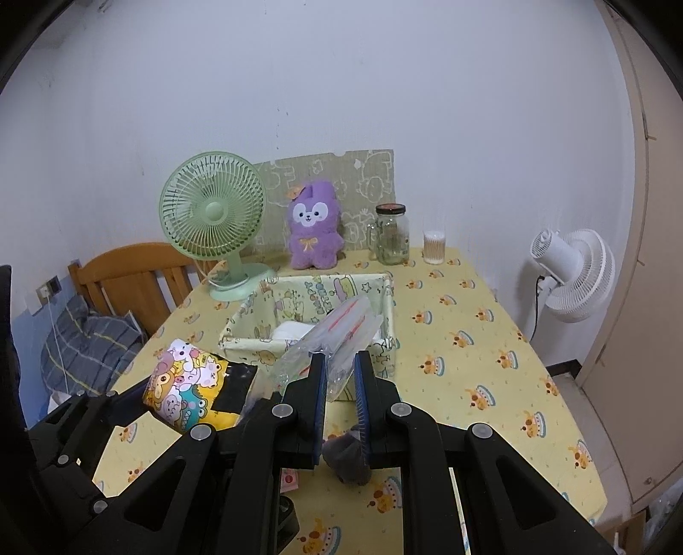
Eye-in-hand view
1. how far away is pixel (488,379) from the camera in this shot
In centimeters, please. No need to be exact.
about 29 centimeters
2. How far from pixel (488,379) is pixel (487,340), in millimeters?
about 85 millimeters
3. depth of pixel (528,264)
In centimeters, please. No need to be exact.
about 72 centimeters
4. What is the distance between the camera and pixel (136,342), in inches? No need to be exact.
about 31 inches
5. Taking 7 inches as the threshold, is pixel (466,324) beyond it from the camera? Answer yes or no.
yes
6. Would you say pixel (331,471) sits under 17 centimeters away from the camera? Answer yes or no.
no
